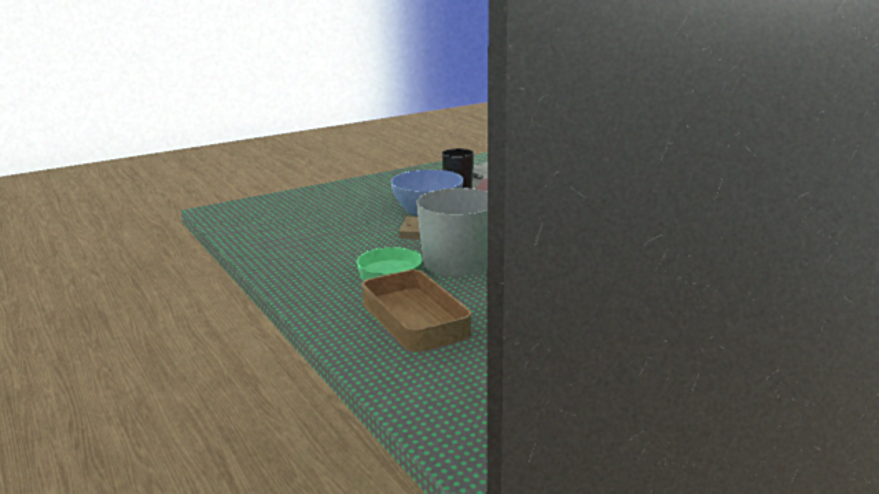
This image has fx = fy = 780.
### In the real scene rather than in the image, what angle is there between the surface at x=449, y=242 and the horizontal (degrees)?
about 85 degrees

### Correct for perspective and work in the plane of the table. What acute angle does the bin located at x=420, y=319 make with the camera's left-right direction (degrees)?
about 63 degrees

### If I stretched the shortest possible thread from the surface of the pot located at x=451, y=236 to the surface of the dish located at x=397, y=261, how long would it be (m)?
about 0.008 m

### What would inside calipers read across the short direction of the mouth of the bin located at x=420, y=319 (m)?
about 0.085 m

